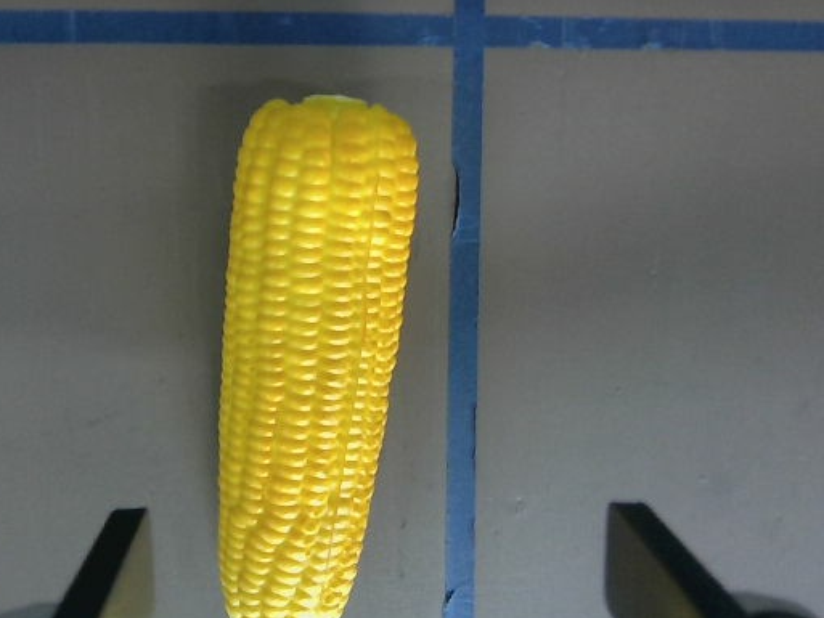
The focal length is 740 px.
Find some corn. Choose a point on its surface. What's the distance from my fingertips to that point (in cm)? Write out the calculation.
Where the fingertips would meet: at (371, 522), depth ≈ 16.0 cm
Corn: at (326, 177), depth ≈ 18.8 cm
Forward = object depth - fingertip depth = 18.8 - 16.0 = 2.8 cm
Right of the fingertips ≈ -0.9 cm
Down from the fingertips ≈ -7.7 cm
Distance = √(forward² + right² + down²) = √(2.8² + (-0.9)² + (-7.7)²) = 8.2 cm
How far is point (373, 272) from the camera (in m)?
0.195
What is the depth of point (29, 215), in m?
0.227
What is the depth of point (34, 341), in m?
0.232
